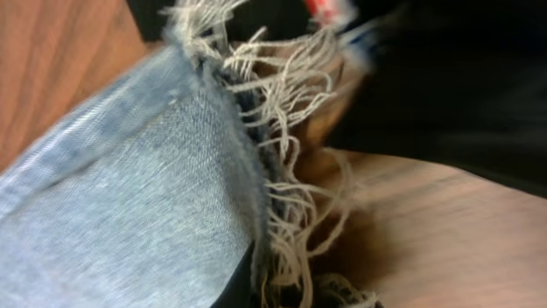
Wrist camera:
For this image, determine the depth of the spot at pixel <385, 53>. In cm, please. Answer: 6.9 cm
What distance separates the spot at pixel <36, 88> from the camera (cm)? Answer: 10.3 cm
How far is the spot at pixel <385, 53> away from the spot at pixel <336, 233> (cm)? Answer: 6.0 cm
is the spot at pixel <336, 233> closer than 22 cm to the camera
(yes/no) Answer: Yes
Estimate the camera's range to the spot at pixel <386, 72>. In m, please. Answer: 0.070 m
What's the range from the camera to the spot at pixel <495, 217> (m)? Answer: 0.081 m
